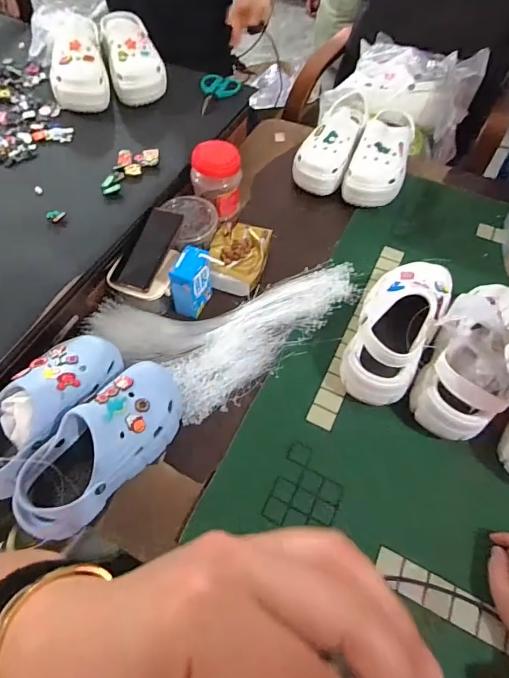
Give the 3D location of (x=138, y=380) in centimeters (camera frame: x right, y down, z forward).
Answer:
(-16.3, 5.7, 54.7)

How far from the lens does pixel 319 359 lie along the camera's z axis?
2.228 ft

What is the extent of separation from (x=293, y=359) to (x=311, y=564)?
1.745 feet

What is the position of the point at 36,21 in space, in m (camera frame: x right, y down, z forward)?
(-0.455, -0.661, 0.802)

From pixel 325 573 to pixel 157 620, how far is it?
56 millimetres

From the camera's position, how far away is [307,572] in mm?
136

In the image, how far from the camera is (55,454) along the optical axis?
0.505m

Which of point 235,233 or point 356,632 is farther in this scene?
point 235,233

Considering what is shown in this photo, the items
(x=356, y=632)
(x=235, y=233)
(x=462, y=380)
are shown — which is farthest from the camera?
(x=235, y=233)

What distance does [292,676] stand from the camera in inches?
4.42

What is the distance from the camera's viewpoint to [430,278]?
0.661 metres

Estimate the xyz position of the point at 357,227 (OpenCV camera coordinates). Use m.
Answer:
(0.210, -0.234, 0.861)

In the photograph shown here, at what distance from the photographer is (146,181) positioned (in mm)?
722

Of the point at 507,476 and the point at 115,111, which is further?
the point at 115,111

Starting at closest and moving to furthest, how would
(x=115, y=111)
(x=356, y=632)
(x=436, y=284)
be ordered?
(x=356, y=632) → (x=436, y=284) → (x=115, y=111)

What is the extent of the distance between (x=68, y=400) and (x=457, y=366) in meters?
0.528

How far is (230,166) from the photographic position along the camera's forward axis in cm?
72.0

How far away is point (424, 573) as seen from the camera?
20.49 inches

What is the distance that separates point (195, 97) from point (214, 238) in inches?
14.34

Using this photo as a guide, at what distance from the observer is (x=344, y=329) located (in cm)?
71.1

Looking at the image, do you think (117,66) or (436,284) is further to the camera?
(117,66)

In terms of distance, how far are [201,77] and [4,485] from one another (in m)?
0.898

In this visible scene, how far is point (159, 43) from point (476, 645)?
1.409 m
